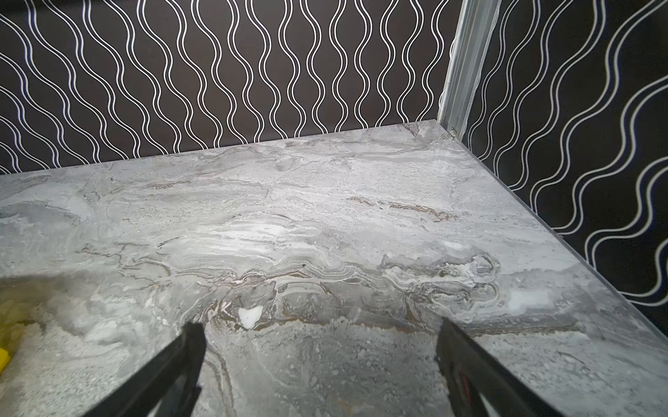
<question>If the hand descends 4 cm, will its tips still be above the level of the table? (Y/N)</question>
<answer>Y</answer>
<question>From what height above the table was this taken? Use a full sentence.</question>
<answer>The lens's height over the table is 19.2 cm.</answer>
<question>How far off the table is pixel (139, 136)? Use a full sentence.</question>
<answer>Pixel (139, 136) is 1.9 cm above the table.</answer>
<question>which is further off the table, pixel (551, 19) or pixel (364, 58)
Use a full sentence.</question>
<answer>Of pixel (551, 19) and pixel (364, 58), pixel (551, 19) is higher.</answer>
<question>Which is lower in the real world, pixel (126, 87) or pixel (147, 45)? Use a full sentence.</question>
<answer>The one that's lower is pixel (126, 87).</answer>
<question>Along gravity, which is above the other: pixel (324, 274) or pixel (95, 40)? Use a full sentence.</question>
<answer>The one that's higher is pixel (95, 40).</answer>
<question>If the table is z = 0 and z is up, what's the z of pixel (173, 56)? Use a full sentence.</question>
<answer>Measured up from the table, pixel (173, 56) is at 13.4 cm.</answer>
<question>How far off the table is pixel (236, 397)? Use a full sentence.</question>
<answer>Measured up from the table, pixel (236, 397) is at 0.0 cm.</answer>
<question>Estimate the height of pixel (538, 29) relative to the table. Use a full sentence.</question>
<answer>Measured up from the table, pixel (538, 29) is at 13.1 cm.</answer>
